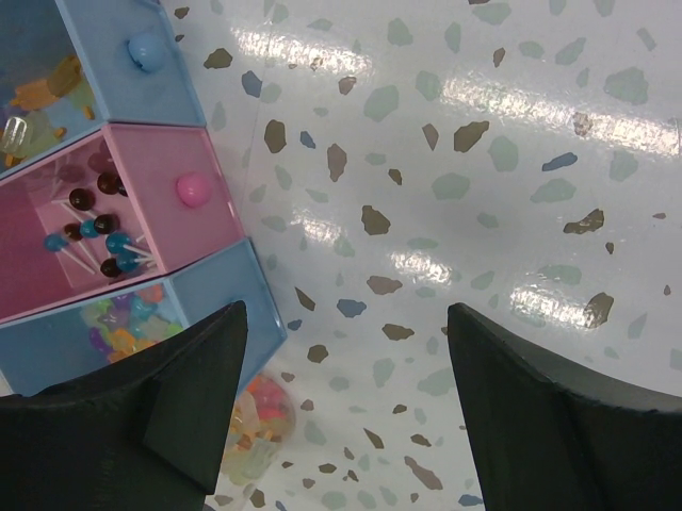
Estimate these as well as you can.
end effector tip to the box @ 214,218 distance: 13.3cm
